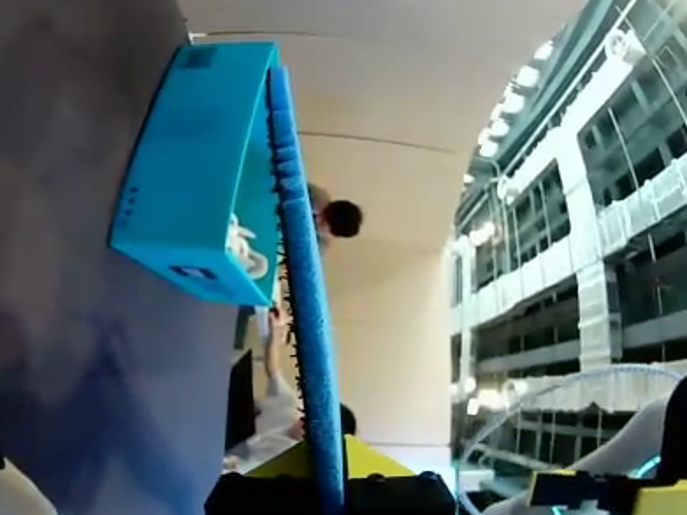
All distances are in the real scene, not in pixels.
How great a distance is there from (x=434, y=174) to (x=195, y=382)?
2.230 metres

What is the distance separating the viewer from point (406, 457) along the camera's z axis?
2.087 meters

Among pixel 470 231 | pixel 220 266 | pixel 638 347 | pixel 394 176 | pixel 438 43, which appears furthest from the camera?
pixel 470 231

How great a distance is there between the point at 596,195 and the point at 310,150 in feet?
17.337

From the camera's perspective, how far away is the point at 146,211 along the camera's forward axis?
35.6 cm

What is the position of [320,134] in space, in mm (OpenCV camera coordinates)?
(-151, -845, 2448)

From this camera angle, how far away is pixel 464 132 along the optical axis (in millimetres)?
2238

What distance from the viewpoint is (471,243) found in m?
8.117

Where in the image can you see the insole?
(304, 304)

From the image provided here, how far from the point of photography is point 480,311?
7337mm

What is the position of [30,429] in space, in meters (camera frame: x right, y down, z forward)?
(-0.267, 0.138, 0.206)

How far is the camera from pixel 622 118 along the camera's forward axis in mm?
4888

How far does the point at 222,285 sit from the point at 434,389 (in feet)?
6.961

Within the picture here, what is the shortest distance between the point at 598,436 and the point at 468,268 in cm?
451.0

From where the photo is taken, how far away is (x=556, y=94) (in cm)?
596.7

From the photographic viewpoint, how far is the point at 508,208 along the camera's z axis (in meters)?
7.531

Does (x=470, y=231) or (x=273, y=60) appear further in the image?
(x=470, y=231)

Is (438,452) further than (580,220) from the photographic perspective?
No
